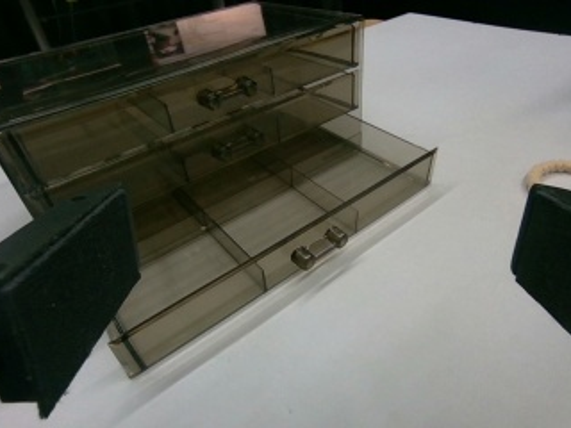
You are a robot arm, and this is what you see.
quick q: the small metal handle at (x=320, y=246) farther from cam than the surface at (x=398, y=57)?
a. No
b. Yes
a
